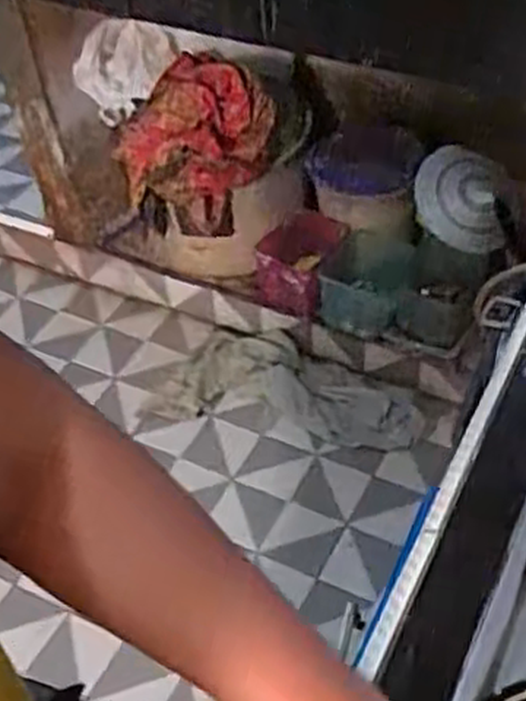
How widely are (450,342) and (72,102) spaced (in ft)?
3.488

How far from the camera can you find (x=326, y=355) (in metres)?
2.073

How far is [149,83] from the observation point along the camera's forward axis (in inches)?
77.45

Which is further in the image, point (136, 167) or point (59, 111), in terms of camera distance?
point (59, 111)

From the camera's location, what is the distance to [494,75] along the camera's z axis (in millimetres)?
1486

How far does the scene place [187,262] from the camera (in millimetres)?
2192

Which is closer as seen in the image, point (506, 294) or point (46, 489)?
point (46, 489)

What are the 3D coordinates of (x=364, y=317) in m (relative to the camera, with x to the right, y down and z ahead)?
(0.230, -0.073, 1.962)

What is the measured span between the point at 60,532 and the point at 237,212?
5.906 ft

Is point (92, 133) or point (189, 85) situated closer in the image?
point (189, 85)

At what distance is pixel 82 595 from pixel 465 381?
156.0 cm

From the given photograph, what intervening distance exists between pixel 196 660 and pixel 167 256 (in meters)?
1.866

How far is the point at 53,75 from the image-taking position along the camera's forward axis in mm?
2061

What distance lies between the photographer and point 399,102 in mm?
1802

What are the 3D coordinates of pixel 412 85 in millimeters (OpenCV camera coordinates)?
(279, -492, 1628)

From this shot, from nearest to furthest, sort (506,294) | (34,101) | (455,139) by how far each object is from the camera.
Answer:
1. (506,294)
2. (455,139)
3. (34,101)

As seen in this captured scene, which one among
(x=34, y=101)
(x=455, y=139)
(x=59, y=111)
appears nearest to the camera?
(x=455, y=139)

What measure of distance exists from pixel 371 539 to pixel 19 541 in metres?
1.368

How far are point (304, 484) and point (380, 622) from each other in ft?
3.765

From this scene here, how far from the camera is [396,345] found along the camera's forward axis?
191.6 cm

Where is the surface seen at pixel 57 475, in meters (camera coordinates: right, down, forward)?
(-0.090, 0.055, 0.383)

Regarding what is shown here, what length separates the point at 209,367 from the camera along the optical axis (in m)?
2.008

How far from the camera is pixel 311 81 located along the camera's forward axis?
6.555 ft
